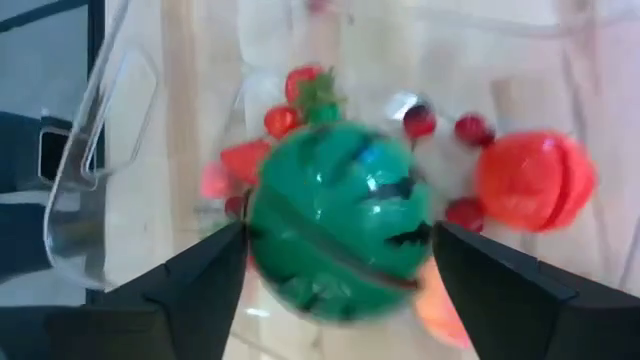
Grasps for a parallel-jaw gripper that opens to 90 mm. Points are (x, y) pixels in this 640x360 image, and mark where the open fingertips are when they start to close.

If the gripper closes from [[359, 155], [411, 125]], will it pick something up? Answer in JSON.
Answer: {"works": false, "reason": "finger_hits_object"}

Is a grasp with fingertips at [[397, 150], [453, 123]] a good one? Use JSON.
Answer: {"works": false, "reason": "blocked"}

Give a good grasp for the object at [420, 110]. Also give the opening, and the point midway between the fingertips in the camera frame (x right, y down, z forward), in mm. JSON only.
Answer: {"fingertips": [[395, 164], [439, 83]], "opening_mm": 62, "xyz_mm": [67, -37, 219]}

